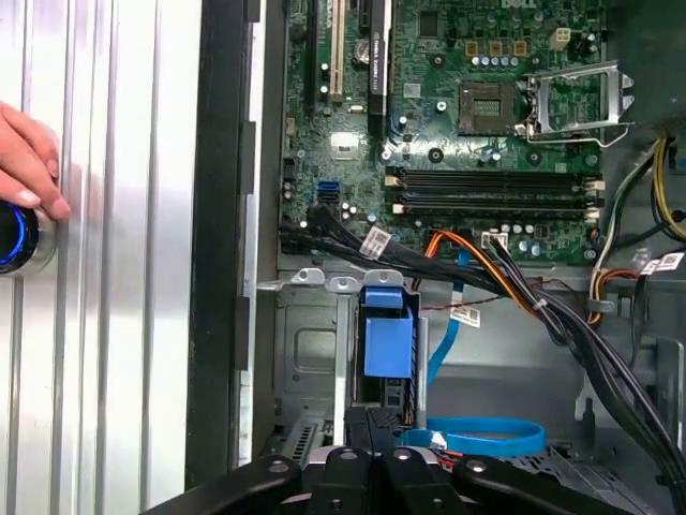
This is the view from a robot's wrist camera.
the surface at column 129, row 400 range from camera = 0.36 metres
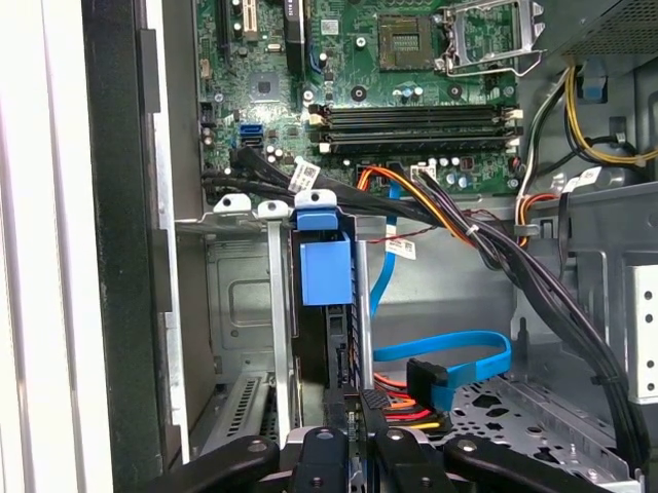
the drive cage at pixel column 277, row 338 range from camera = 0.17 metres
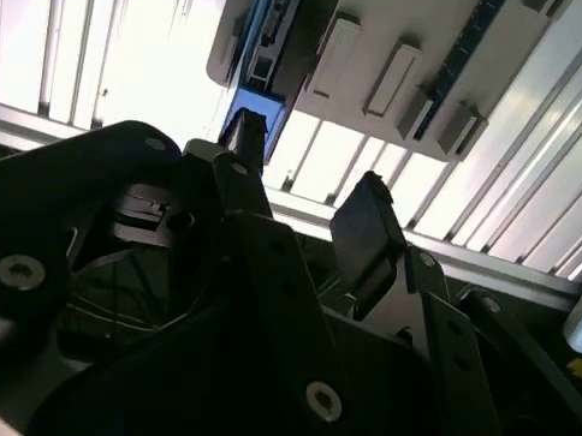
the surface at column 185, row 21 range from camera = 0.32 metres
